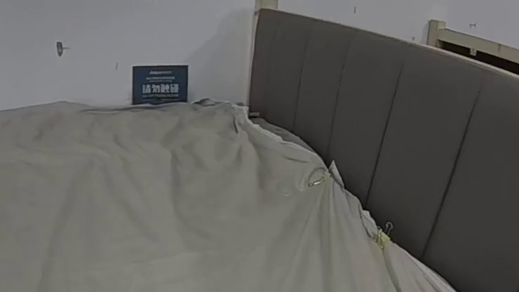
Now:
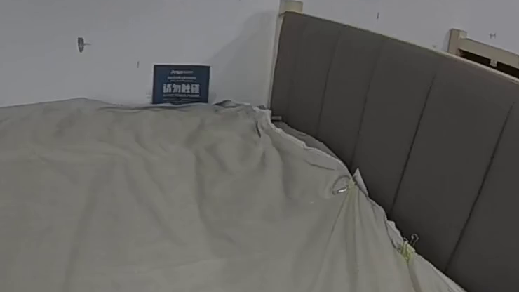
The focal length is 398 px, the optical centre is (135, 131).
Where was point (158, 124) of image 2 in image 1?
[137, 124]
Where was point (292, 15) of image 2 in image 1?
[267, 12]
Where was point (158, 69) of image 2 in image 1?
[137, 71]
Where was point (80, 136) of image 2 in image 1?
[59, 138]
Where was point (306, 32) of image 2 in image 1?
[280, 29]
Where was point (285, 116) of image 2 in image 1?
[263, 111]
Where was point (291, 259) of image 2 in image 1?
[264, 250]
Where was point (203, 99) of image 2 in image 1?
[182, 98]
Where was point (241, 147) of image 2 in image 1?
[218, 143]
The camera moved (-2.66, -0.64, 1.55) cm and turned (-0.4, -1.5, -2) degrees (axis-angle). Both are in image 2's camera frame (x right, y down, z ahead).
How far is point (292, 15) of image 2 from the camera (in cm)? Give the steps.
Match in image 1: (267, 12)
Lens distortion: too large to triangulate
Depth ≈ 103.2 cm
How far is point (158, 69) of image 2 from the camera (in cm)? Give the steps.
Match in image 1: (137, 71)
Lens distortion: small
Corrected for the turn = (137, 71) rotated by (0.4, 1.5, 2) degrees = (150, 68)
Disparity in x = 150 - 158 = -8 px, too small to triangulate
Depth ≈ 121.6 cm
